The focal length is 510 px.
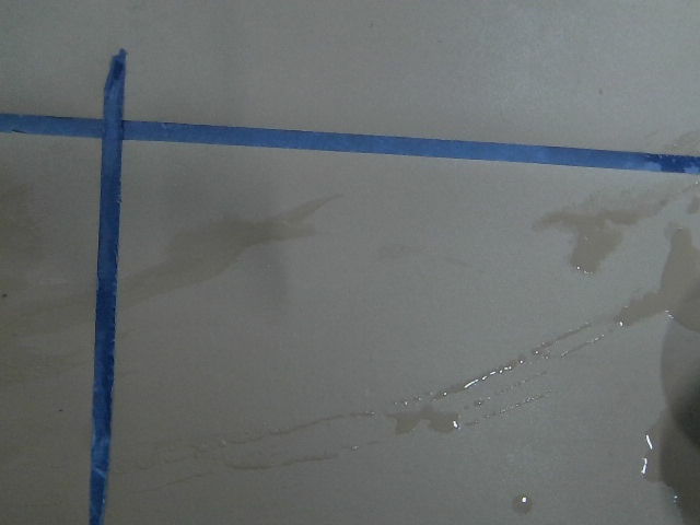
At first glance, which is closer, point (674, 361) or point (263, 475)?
point (263, 475)

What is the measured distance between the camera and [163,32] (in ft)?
0.88

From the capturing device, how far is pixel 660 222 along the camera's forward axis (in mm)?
297

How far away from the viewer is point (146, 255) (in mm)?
269

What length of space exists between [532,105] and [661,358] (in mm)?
166

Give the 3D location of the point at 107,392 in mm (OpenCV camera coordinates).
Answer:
(-128, 67, 268)

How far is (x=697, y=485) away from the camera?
30.2 centimetres

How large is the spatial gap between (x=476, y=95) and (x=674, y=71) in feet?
0.40

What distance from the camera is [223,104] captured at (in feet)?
0.89

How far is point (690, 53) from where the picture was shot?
0.975 feet

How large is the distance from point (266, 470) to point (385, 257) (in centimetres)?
13.3

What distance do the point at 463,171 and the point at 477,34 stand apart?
0.253 ft

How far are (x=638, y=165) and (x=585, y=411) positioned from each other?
0.479ft

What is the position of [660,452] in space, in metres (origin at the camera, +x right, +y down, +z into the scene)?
(0.183, 0.110, 0.299)

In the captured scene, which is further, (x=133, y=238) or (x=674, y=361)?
(x=674, y=361)

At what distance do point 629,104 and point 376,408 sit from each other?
0.745 ft

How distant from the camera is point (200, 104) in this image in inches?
10.66

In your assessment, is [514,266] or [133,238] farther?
[514,266]

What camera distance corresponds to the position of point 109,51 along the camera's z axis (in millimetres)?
266

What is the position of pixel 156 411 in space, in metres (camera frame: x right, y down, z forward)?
(-0.103, 0.078, 0.271)

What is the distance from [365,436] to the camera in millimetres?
282
